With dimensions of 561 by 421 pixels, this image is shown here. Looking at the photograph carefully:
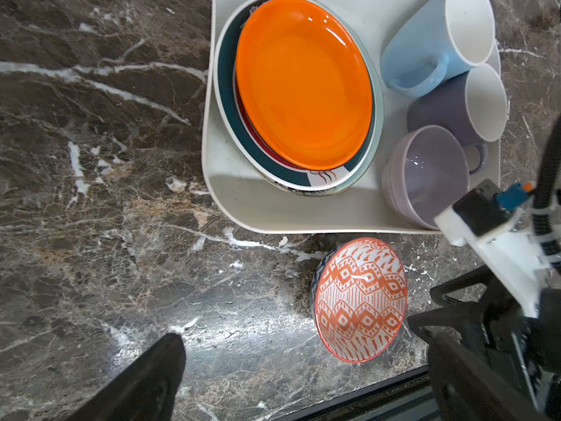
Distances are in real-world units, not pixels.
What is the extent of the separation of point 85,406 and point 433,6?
14.08 inches

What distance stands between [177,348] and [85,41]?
0.810 ft

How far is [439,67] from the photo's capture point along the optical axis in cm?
23.4

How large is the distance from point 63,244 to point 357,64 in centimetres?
31.0

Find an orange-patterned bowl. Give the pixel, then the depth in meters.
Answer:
(360, 298), 0.297 meters

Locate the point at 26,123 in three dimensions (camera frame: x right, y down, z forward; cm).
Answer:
(-19.0, -6.2, 20.7)

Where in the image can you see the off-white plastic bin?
[299, 212]

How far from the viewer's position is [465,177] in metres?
0.290

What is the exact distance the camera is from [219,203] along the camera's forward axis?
17.7 centimetres

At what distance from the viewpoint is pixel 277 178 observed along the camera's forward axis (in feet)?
0.767

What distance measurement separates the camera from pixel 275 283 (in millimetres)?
275

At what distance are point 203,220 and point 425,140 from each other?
0.271m

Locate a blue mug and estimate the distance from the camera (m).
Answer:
(422,58), 0.257 m

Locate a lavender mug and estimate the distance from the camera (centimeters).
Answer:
(452, 108), 26.8 centimeters

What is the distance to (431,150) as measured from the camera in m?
0.299

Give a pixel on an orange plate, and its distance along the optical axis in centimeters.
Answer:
(303, 82), 24.5 centimeters

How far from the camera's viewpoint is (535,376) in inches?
6.27

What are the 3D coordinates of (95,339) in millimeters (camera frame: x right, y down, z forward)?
(-151, 99, 222)

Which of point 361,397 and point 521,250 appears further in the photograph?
point 361,397

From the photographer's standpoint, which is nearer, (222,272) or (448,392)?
(448,392)

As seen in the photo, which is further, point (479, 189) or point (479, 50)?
point (479, 50)

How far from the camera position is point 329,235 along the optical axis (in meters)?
0.299

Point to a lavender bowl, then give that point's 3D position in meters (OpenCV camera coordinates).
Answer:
(429, 173), at (0.201, -0.047, 0.314)
